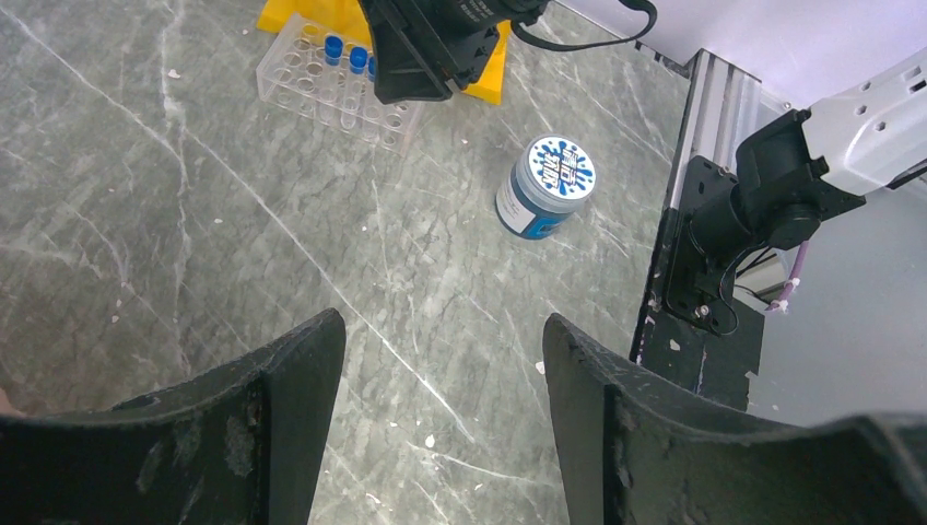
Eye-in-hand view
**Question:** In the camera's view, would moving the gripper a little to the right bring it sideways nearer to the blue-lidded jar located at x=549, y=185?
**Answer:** Yes.

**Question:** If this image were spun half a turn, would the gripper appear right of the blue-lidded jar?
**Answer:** Yes.

